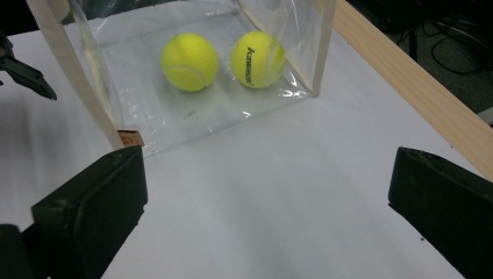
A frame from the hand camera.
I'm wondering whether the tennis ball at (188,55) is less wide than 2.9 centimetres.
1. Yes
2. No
2.
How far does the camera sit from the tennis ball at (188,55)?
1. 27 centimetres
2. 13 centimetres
1.
